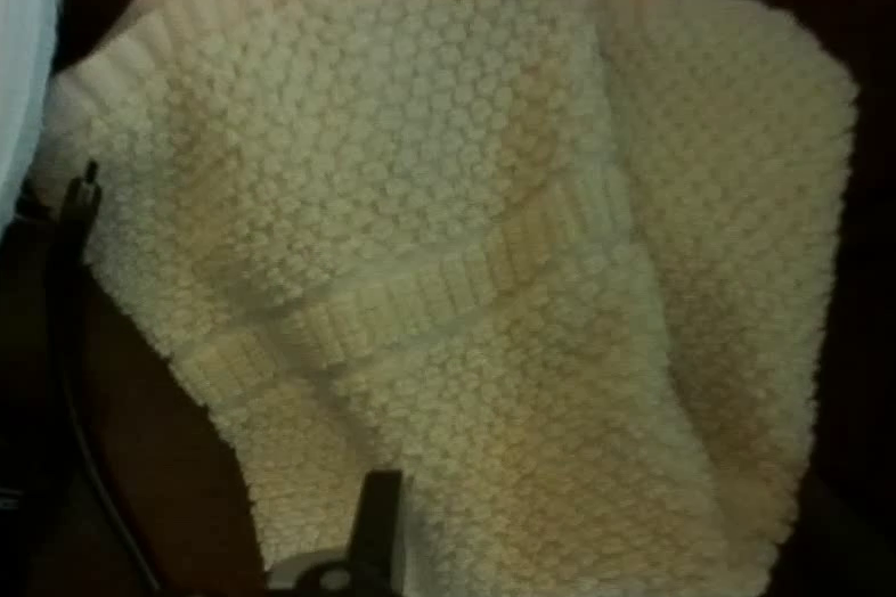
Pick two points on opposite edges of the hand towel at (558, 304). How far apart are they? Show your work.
Real size ≈ 15.3 cm
Opposite edges: (114, 304), (828, 304)
Size in the image = 828 − 114 = 714 px
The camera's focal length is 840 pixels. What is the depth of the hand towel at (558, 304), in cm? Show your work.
Depth = focal length × real size / size in the image = 840 × 15.3 / 714 = 18.0 cm
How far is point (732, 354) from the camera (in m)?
0.165
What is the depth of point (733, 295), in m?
0.162
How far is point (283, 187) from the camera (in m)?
0.162
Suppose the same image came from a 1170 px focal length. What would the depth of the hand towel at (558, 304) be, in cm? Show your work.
Depth = focal length × real size / size in the image = 1170 × 15.3 / 714 = 25.1 cm
